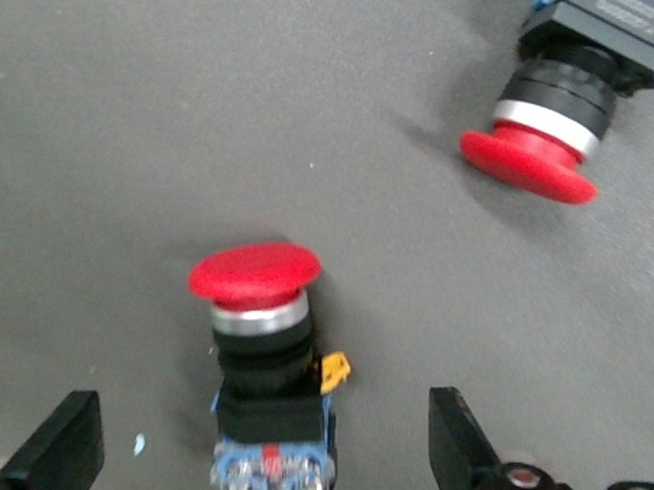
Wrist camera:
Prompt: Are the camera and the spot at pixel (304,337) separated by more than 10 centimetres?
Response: yes

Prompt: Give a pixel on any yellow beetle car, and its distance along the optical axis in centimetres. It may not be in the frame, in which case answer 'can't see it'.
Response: can't see it

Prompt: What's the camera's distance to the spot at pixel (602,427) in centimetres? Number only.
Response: 19

